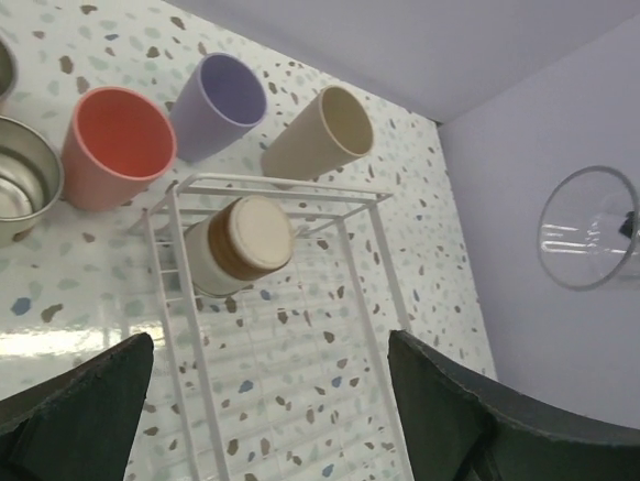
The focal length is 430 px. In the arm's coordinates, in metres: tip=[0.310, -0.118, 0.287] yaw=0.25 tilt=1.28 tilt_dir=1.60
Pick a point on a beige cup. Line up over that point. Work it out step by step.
Beige cup: at (326, 143)
Spot straight below the gripper: (81, 391)
Offset right in the picture ≈ 0.178 m
Offset up in the picture ≈ 0.261 m
Picture right, in the arm's axes = (cos(yaw), sin(yaw)) = (cos(0.25), sin(0.25)) = (0.969, 0.247)
Picture up, in the arm's axes = (-sin(yaw), cos(yaw)) = (-0.247, 0.969)
Move = offset right × picture right + offset up × picture up = 0.178 × (0.969, 0.247) + 0.261 × (-0.247, 0.969) = (0.108, 0.297) m
Goal = tip + move = (0.310, -0.118) + (0.108, 0.297) = (0.418, 0.179) m
Length of the move = √(0.108² + 0.297²) = 0.316 m
Lined up to begin with (within 0.02 m)? 0.316 ≥ 0.02, so no
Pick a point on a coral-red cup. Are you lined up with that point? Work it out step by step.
Coral-red cup: at (120, 140)
Spot straight below the gripper: (81, 391)
Offset right in the picture ≈ -0.016 m (measured in the arm's xy plane; from this camera angle, the point appears right of the landing spot)
Offset up in the picture ≈ 0.208 m
Picture right, in the arm's axes = (cos(yaw), sin(yaw)) = (cos(0.25), sin(0.25)) = (0.969, 0.247)
Picture up, in the arm's axes = (-sin(yaw), cos(yaw)) = (-0.247, 0.969)
Move = offset right × picture right + offset up × picture up = -0.016 × (0.969, 0.247) + 0.208 × (-0.247, 0.969) = (-0.067, 0.198) m
Goal = tip + move = (0.310, -0.118) + (-0.067, 0.198) = (0.243, 0.080) m
Length of the move = √((-0.067)² + 0.198²) = 0.209 m
Lined up (within 0.02 m)? 0.209 ≥ 0.02, so no
